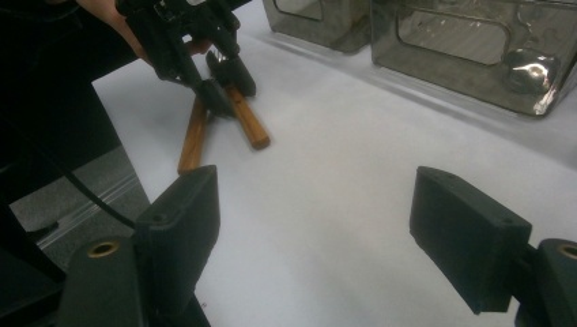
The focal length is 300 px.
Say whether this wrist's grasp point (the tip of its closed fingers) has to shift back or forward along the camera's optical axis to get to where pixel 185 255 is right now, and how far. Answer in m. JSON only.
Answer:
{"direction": "back", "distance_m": 0.042}

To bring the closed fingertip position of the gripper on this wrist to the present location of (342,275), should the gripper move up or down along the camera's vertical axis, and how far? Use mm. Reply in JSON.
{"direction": "down", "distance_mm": 56}

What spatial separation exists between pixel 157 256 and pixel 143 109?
1.053ft

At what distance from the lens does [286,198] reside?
21.0 centimetres

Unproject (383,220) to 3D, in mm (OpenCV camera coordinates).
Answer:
(58, 35, 182)

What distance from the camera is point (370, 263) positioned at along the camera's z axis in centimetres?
16.6

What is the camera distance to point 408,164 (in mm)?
205

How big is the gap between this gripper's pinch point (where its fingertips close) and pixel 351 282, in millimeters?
81

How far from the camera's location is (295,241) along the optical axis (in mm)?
186

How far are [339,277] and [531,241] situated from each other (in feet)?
0.33

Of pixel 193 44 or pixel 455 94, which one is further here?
pixel 193 44

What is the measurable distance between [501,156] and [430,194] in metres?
0.14

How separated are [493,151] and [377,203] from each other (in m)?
0.09

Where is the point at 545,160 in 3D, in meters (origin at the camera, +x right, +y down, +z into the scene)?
(0.159, -0.002, 0.182)

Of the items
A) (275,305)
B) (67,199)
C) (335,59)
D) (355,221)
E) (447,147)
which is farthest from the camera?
(67,199)

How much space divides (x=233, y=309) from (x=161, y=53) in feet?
0.64

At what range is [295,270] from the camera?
0.17 metres

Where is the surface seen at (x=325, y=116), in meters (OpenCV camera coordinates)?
(0.033, -0.041, 0.259)

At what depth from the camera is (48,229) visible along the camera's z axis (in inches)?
46.87

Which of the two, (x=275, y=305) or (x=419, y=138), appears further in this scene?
(x=419, y=138)

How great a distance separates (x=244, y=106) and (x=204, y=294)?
0.17 m

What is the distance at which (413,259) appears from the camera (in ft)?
0.53

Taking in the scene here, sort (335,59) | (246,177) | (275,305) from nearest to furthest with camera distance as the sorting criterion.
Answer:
(275,305)
(246,177)
(335,59)

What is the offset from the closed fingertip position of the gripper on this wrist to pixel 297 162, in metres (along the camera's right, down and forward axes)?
(-0.002, -0.007, 0.118)

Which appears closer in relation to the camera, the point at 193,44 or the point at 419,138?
the point at 419,138

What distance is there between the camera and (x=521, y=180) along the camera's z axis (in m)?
0.18

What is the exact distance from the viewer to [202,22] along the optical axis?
0.26m
